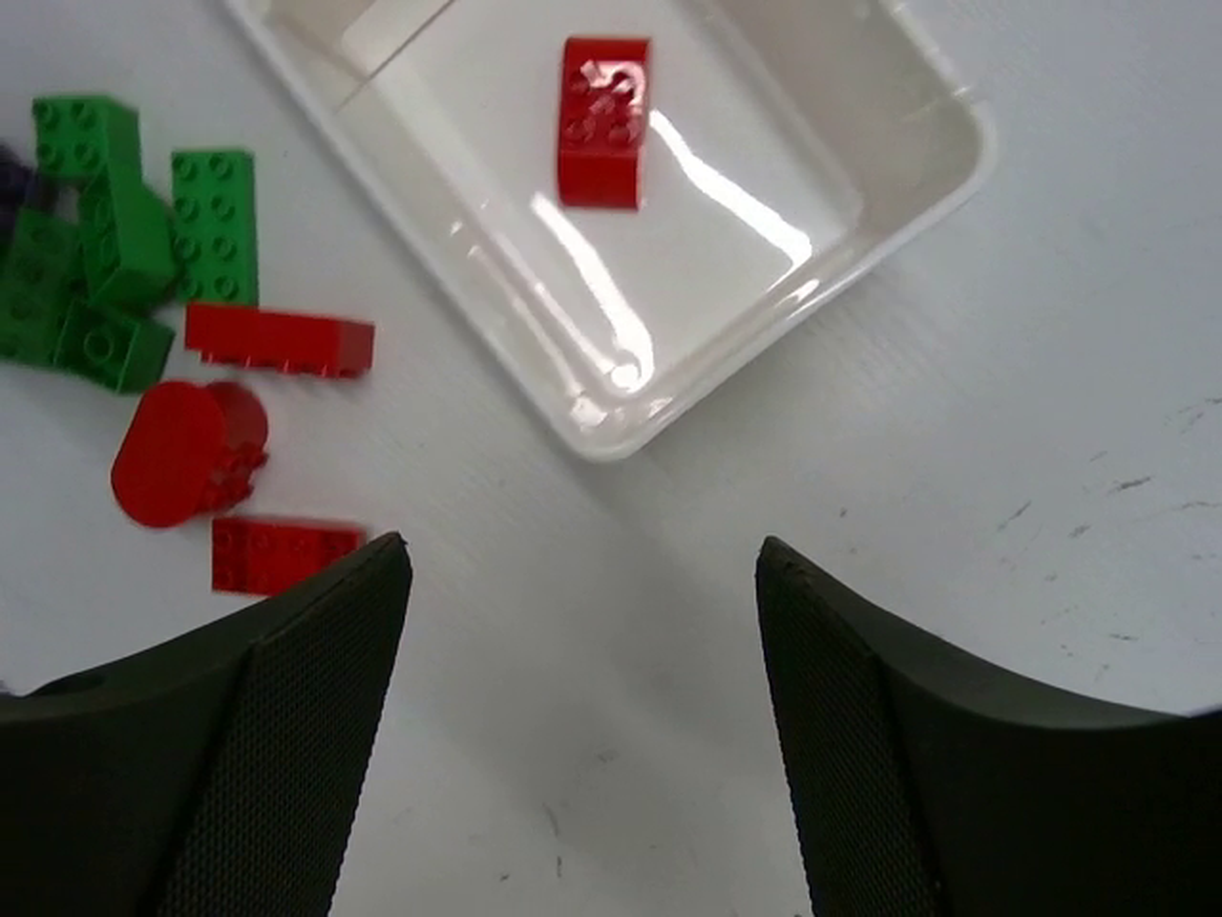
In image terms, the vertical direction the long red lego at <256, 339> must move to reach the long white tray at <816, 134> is up.
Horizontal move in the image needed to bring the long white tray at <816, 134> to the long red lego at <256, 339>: left.
